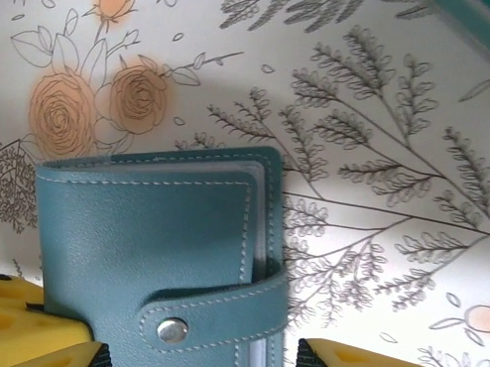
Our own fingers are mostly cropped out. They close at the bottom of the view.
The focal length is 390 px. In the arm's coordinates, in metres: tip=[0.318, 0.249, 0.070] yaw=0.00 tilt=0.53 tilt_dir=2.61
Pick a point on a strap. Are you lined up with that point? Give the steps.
Strap: pixel (232, 314)
Spot straight below the gripper: (250, 305)
Gap right in the image ~ -0.005 m
Gap up in the image ~ -0.004 m
Image right, in the arm's axes = (cos(yaw), sin(yaw)) = (cos(0.00), sin(0.00)) = (1.000, 0.000)
Image up, in the arm's axes = (-sin(yaw), cos(yaw)) = (0.000, 1.000)
Move = gap right * image right + gap up * image up = -0.005 * (1.000, 0.000) + (-0.004) * (0.000, 1.000) = (-0.005, -0.004) m
Target = tip + move = (0.318, 0.249) + (-0.005, -0.004) = (0.313, 0.245) m
Distance to move = sqrt((-0.005)**2 + (-0.004)**2) = 0.006 m
Lined up (within 0.02 m)? 0.006 < 0.02, so yes
